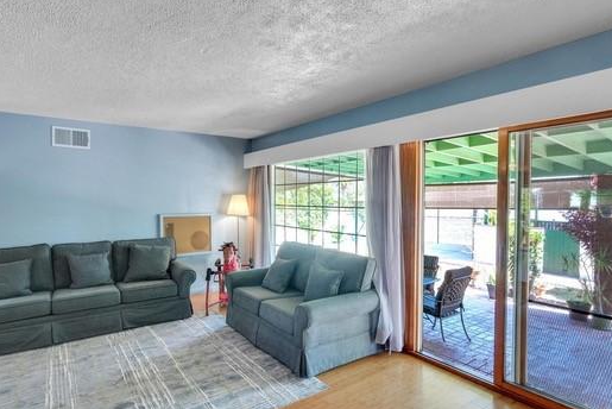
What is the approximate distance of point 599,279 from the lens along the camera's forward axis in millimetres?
2306

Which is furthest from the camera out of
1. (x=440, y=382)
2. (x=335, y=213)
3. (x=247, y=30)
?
(x=335, y=213)

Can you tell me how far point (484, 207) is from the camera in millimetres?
4797

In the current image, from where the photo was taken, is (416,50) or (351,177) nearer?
(416,50)

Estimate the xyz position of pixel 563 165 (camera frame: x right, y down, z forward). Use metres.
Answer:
(1.80, -0.27, 2.44)

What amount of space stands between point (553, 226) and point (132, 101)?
12.5 ft

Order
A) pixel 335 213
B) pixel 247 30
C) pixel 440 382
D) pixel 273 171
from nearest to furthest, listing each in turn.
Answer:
1. pixel 247 30
2. pixel 440 382
3. pixel 335 213
4. pixel 273 171

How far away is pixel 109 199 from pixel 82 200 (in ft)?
1.01

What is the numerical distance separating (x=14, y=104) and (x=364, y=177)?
3730 millimetres

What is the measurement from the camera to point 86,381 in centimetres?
274

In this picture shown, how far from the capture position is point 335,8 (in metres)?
1.80

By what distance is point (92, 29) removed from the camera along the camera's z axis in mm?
1968

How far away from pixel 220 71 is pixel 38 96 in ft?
6.48

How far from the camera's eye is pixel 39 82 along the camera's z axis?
2.86m

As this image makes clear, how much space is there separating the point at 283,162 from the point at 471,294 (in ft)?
11.4

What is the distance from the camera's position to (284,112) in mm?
3974

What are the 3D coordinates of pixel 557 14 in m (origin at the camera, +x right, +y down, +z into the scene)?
(1.35, -1.02, 1.89)

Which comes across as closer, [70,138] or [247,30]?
[247,30]

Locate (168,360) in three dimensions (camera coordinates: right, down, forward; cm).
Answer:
(-127, 143, 310)

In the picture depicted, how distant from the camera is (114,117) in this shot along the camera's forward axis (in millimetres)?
4077

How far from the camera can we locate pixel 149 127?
186 inches

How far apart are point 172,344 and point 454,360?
108 inches

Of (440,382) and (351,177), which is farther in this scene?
(351,177)
